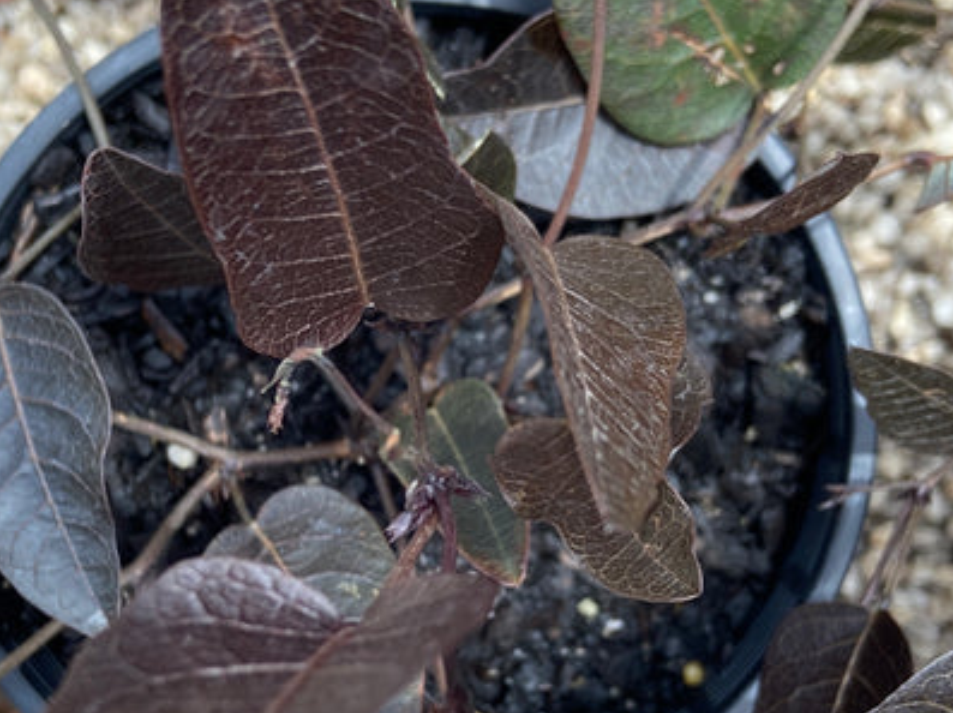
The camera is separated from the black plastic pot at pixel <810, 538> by 36.2 centimetres.
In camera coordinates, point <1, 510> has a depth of 25.8 centimetres.
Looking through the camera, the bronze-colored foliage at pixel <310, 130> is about 21.2 centimetres away.
